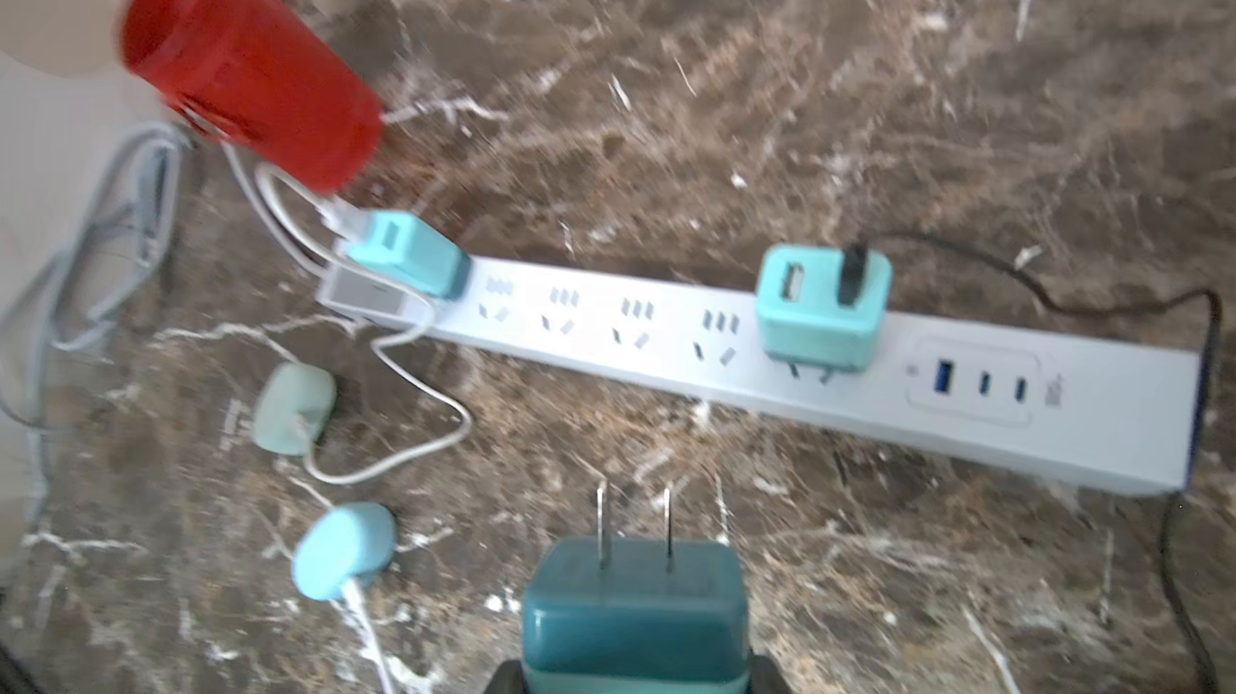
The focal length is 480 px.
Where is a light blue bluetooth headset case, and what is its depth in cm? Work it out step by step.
Pixel: (342, 547)
Edges: (321, 518), (365, 580)
Span in pixels = sqrt((365 - 321)^2 + (580 - 518)^2) = 76 px
Physical span ≈ 4.2 cm
Depth = focal length * physical span / span in pixels = 480 * 4.2 / 76 = 26.5 cm
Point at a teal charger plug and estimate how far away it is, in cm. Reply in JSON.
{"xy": [636, 676], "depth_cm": 8.3}
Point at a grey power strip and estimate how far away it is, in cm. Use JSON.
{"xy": [694, 343], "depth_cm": 21.7}
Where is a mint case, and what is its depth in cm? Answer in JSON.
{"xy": [295, 416], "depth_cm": 30.9}
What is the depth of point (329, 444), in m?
0.329
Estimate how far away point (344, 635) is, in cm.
29.2
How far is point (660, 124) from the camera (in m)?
0.286
